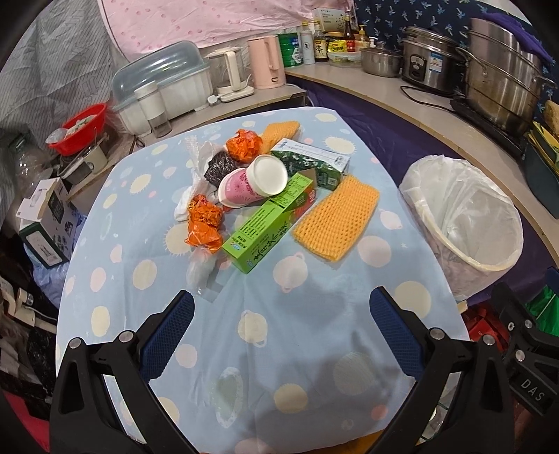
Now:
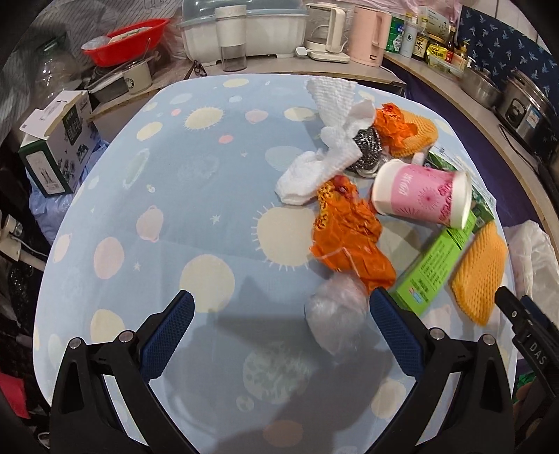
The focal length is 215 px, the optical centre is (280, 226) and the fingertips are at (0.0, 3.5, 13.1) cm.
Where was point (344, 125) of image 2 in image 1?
[199, 164]
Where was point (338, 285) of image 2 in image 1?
[196, 253]
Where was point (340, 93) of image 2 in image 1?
[193, 144]
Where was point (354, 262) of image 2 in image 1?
[197, 238]
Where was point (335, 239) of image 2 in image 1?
[191, 229]
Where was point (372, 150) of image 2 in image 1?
[224, 170]
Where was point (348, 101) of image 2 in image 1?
[197, 148]
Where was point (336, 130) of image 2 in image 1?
[194, 169]
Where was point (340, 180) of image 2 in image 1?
[196, 197]
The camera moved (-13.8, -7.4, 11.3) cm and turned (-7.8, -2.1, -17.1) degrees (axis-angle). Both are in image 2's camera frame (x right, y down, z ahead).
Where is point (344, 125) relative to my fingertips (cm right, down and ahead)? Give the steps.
Same point in image 1: (199, 164)
Lens distortion: too large to triangulate
Depth ≈ 18.5 cm
Right of the camera ≈ 6.2 cm
Down from the camera ≈ -9.7 cm
From the fingertips = (right, down, depth) − fingertips = (6.2, -9.7, 18.5) − (0.0, 3.5, 13.1) = (6.2, -13.2, 5.4) cm
Would the fingertips close on that exact spot? no
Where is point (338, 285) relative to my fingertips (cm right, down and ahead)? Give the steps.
Same point in image 1: (196, 253)
Lens distortion: too large to triangulate
Depth ≈ 14.4 cm
Right of the camera ≈ 4.1 cm
Down from the camera ≈ 4.1 cm
From the fingertips = (right, down, depth) − fingertips = (4.1, 4.1, 14.4) − (0.0, 3.5, 13.1) = (4.1, 0.6, 1.3) cm
Would the fingertips close on that exact spot? maybe
